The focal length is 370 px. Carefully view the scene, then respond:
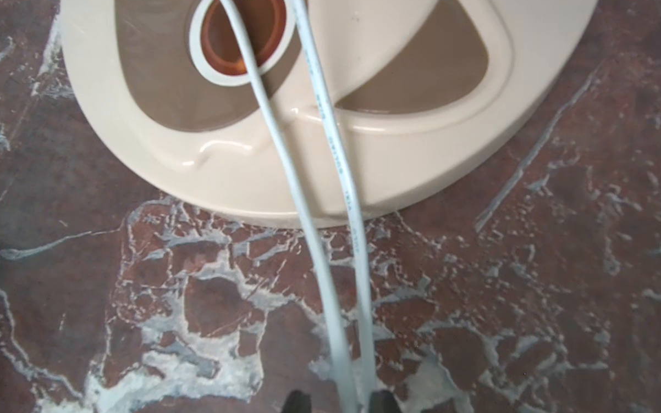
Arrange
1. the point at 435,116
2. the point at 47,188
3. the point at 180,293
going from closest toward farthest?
the point at 435,116, the point at 180,293, the point at 47,188

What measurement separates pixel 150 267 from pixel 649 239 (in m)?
0.174

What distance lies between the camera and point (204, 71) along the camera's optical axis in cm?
12.8

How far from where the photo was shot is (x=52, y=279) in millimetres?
157

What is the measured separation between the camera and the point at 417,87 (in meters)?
0.116

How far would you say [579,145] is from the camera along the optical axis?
12.3 cm

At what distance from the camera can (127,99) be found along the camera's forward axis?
0.137m

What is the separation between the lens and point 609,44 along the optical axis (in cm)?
12.7

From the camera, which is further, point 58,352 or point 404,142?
point 58,352

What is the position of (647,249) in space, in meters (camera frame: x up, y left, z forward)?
(-0.012, -0.098, 0.112)

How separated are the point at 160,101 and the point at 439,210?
0.344ft

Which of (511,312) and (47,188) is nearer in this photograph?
(511,312)

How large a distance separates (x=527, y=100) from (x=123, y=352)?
16.4cm

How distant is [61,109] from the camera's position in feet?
0.577

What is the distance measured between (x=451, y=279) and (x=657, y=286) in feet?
0.196

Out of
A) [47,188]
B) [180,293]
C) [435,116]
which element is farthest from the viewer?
[47,188]

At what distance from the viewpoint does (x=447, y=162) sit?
11.3 centimetres

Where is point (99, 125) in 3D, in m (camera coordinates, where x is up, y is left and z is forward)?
(0.029, 0.088, 0.143)

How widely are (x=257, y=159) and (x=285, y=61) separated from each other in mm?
31

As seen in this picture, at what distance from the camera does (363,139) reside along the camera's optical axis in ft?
0.383

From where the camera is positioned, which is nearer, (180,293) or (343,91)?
(343,91)

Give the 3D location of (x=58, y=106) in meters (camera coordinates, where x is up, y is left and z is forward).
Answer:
(0.044, 0.128, 0.177)
